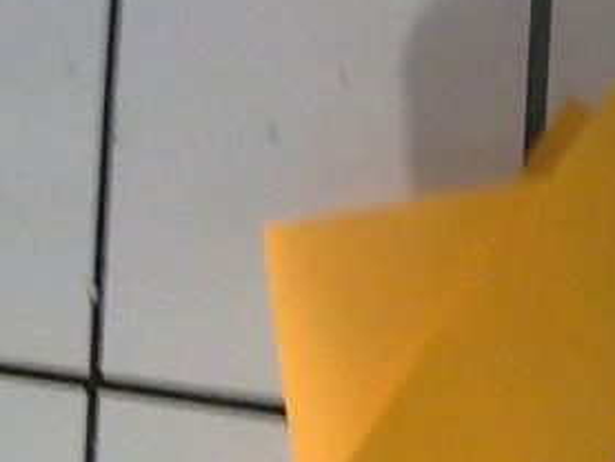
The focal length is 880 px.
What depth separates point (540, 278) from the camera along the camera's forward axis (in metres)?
0.14

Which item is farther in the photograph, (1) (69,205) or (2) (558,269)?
(1) (69,205)

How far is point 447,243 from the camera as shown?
0.15m

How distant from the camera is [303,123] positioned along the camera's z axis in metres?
0.18

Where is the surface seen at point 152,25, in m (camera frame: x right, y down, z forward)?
(-0.034, -0.046, 0.200)

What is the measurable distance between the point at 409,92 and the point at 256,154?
0.04 metres

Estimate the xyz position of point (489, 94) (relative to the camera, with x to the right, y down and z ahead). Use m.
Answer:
(0.034, -0.025, 0.160)

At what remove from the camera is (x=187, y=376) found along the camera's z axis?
7.54 inches

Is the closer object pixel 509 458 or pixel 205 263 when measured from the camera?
pixel 509 458

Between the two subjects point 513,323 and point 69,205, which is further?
point 69,205

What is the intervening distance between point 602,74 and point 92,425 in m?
0.14

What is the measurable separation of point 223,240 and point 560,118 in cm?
7.5

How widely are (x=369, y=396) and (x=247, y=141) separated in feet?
0.20

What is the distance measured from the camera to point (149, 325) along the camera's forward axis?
0.20 m

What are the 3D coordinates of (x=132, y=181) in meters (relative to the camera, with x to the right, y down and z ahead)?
(-0.039, -0.011, 0.201)

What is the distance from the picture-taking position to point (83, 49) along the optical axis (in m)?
0.21

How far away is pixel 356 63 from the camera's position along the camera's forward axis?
0.572 feet

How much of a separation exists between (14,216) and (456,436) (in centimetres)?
12.6

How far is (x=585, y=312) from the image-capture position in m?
0.14

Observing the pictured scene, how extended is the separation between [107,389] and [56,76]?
0.244 feet

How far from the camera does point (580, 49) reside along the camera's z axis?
0.15m
